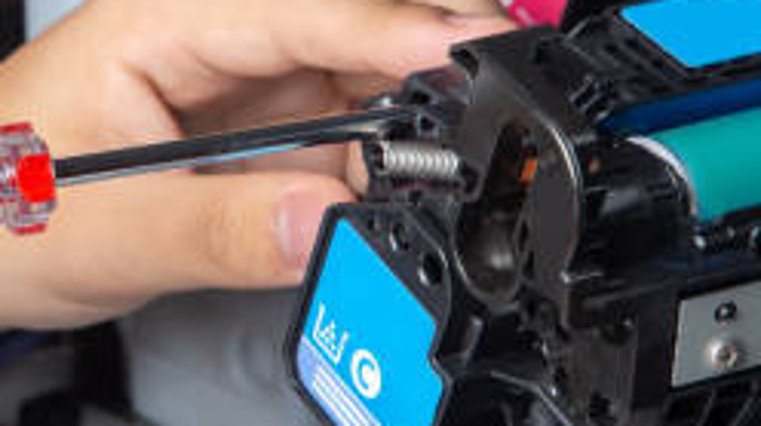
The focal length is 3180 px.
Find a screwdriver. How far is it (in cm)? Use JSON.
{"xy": [35, 176], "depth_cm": 55.5}
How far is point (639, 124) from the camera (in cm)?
52.3
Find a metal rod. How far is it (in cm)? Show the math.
Pixel: (228, 145)
Edges: (56, 173), (412, 114)
Size in pixels = sqrt((412 - 56)**2 + (173 - 114)**2) = 361 px
True size ~ 6.3 cm
Depth = focal length * true size / size in pixels = 3180 * 6.3 / 361 = 55.5 cm
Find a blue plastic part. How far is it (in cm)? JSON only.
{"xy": [369, 350], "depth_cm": 56.2}
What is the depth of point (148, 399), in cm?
78.7
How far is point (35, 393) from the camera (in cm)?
77.8
